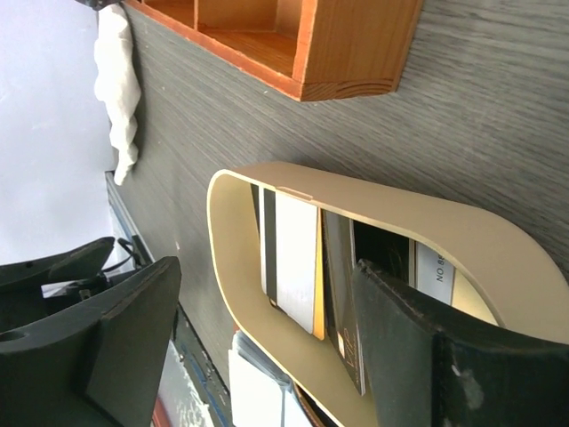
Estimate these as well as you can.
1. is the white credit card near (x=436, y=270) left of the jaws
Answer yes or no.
No.
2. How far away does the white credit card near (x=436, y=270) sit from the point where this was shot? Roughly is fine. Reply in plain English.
It's 137 millimeters away.
